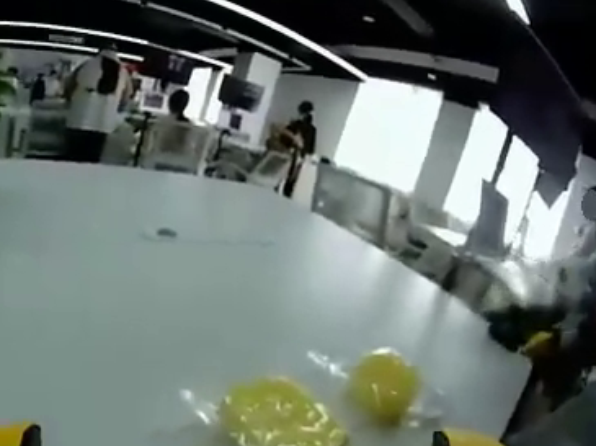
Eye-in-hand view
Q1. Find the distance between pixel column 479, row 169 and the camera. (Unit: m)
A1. The camera is 4.40 metres from pixel column 479, row 169.

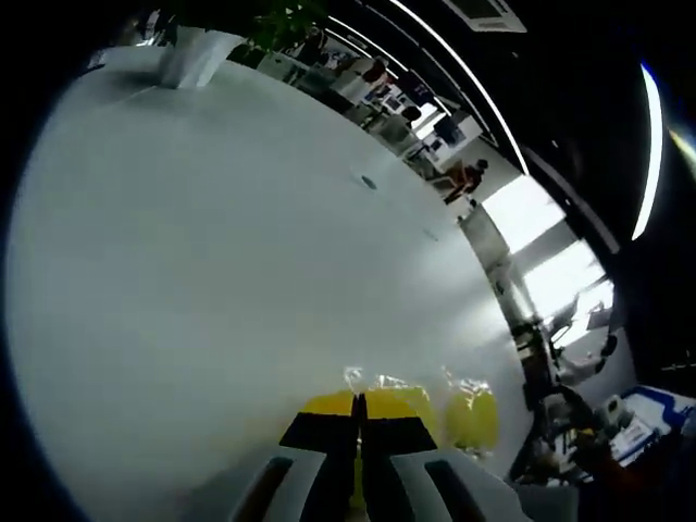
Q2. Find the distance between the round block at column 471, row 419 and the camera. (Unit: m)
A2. The camera is 0.20 metres from the round block at column 471, row 419.

